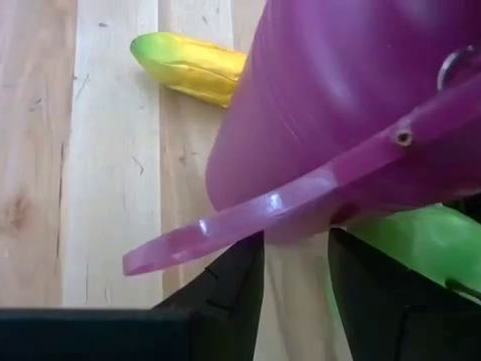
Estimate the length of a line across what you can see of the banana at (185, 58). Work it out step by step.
Physical size ≈ 2.8 cm
Opposite edges: (176, 90), (192, 39)
Size in the image = √((192 - 176)² + (90 - 39)²) = 53 px
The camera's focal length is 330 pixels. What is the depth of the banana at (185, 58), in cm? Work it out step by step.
Depth = focal length × physical size / size in the image = 330 × 2.8 / 53 = 17.4 cm
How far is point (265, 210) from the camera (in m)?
0.073
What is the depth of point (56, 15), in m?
0.178
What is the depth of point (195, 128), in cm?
18.6
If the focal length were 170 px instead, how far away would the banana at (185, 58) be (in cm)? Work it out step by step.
Depth = focal length × physical size / size in the image = 170 × 2.8 / 53 = 9.0 cm
